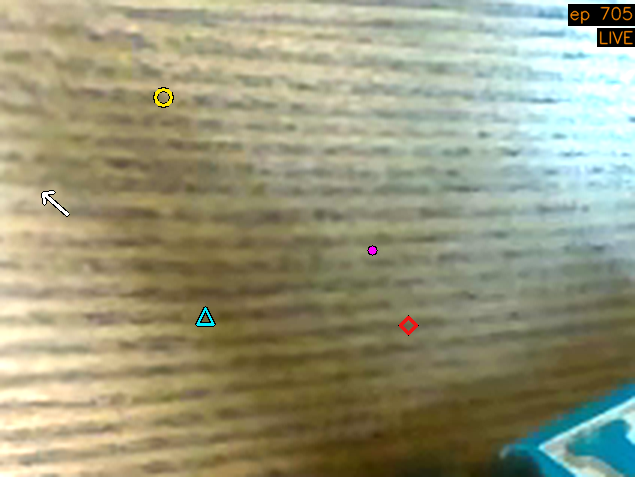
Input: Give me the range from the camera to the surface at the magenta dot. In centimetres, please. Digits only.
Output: 9.1
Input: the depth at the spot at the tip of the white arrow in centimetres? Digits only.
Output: 7.8
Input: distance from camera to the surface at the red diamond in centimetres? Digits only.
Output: 9.5
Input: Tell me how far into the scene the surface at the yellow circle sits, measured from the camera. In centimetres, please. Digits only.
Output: 8.0
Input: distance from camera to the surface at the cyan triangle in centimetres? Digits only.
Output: 8.6
